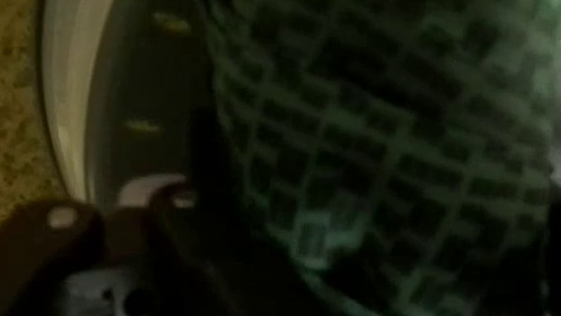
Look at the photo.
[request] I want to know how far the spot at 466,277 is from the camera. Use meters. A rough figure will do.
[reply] 0.12 meters.
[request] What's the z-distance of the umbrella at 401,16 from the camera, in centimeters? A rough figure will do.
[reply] 11 centimeters.
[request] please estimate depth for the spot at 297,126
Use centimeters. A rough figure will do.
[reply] 12 centimeters.
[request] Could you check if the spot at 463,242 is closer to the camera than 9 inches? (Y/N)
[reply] Y.
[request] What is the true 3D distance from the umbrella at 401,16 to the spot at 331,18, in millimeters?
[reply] 9 millimeters.
